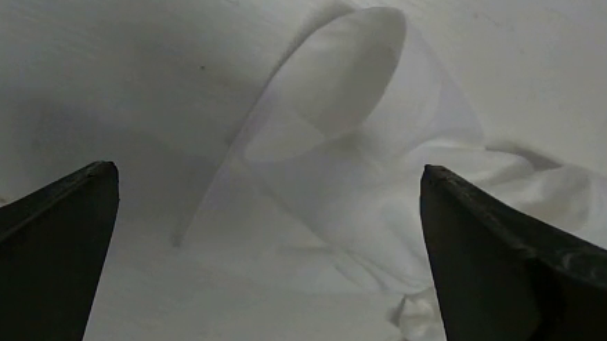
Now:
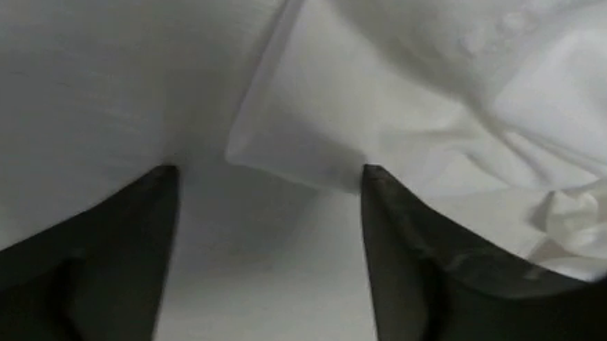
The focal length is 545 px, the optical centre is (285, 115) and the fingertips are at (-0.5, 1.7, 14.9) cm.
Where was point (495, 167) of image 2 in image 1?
[354, 276]
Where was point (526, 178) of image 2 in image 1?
[374, 286]
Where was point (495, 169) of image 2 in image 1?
[354, 277]
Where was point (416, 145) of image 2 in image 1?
[300, 256]
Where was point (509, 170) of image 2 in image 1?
[363, 279]
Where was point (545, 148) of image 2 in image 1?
[380, 267]
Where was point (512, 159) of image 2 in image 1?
[363, 272]
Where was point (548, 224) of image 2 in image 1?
[400, 322]
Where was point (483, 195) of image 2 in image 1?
[353, 295]
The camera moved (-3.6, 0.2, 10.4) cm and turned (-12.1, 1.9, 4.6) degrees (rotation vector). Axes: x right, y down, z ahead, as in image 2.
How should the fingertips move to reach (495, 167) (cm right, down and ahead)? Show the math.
Match in image 1: (354, 276)
Lens distortion: small
Corrected for the turn = (354, 276) rotated by (12.1, -1.9, -4.6) degrees = (341, 151)
Shift in x = 341 - 495 = -154 px
Pixels from centre = 341 - 285 = 56 px
Depth = (focal length * move right - pixels from centre * move ahead) / shift = (545 * (-3.6) - 56 * 10.4) / (-154) = (-1962 - 582.4) / (-154) = -2544.4 / (-154) = 16.5 cm
Right of the camera = (x - centre x) * depth / focal length = (495 - 285) * 16.5 / 545 = 6.4 cm
Down from the camera = (y - centre y) * depth / focal length = (167 - 115) * 16.5 / 545 = 1.6 cm
From the fingertips = (right, down, depth) - fingertips = (6.4, 1.6, 16.5) - (-0.5, 1.7, 14.9) = (6.9, -0.1, 1.6) cm
Is that point where the fingertips would close? no
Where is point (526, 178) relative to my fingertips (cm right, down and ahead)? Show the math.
Match in image 1: (374, 286)
Lens distortion: small
Corrected for the turn = (374, 286) rotated by (12.1, -1.9, -4.6) degrees = (361, 159)
Shift in x = 361 - 526 = -165 px
Pixels from centre = 361 - 285 = 76 px
Depth = (focal length * move right - pixels from centre * move ahead) / shift = (545 * (-3.6) - 76 * 10.4) / (-165) = (-1962 - 790.4) / (-165) = -2752.4 / (-165) = 16.7 cm
Right of the camera = (x - centre x) * depth / focal length = (526 - 285) * 16.7 / 545 = 7.4 cm
Down from the camera = (y - centre y) * depth / focal length = (178 - 115) * 16.7 / 545 = 1.9 cm
From the fingertips = (right, down, depth) - fingertips = (7.4, 1.9, 16.7) - (-0.5, 1.7, 14.9) = (7.9, 0.2, 1.8) cm
Is that point where the fingertips would close? no
